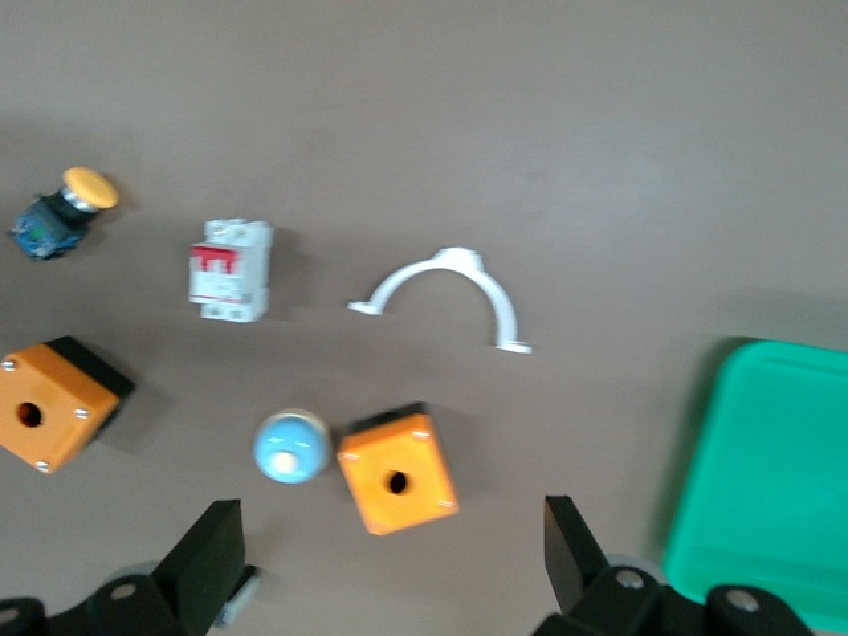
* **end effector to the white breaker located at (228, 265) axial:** 0.221 m
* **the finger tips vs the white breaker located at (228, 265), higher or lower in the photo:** Lower
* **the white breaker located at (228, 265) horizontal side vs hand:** Left
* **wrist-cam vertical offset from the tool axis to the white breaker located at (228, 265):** Up 0.075 m
